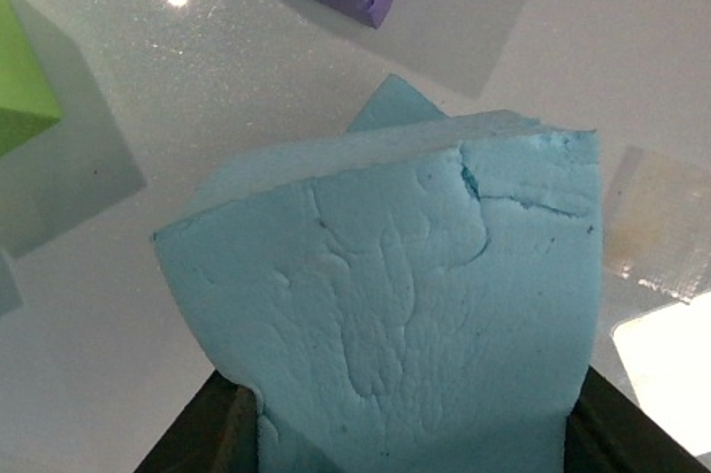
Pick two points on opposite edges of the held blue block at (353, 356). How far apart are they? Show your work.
Actual size ≈ 4.9 cm
Endpoints: (209, 359), (590, 352)
Size in the image = sqrt((590 - 209)^2 + (359 - 352)^2) = 381 px
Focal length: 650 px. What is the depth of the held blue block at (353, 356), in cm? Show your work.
Distance = focal length * actual size / size in the image = 650 * 4.9 / 381 = 8.4 cm
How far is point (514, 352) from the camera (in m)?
0.081
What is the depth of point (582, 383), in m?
0.083
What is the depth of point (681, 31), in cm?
20.3
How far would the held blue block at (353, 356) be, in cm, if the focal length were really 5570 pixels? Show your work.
Distance = focal length * actual size / size in the image = 5570 * 4.9 / 381 = 71.6 cm
